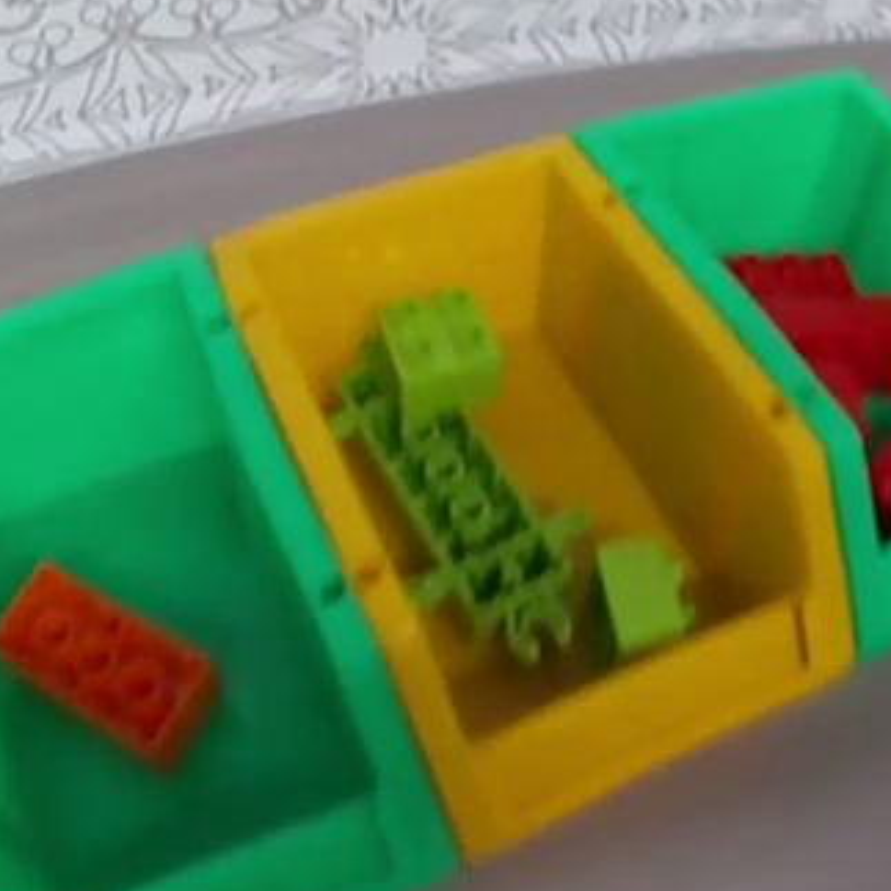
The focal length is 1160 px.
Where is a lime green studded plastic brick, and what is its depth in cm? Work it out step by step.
Pixel: (437, 343)
Opposite edges: (418, 299), (461, 410)
Span in the image = √((461 - 418)² + (410 - 299)²) = 119 px
True span ≈ 3.7 cm
Distance from the camera = focal length × true span / span in the image = 1160 × 3.7 / 119 = 36.1 cm
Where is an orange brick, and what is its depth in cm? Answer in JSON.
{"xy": [144, 685], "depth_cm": 29.4}
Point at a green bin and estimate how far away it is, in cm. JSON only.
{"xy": [812, 161], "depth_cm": 41.4}
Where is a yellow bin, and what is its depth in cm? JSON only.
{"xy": [635, 417], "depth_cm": 36.3}
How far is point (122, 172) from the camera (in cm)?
43.6
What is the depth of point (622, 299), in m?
0.345
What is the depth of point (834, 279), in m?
0.412
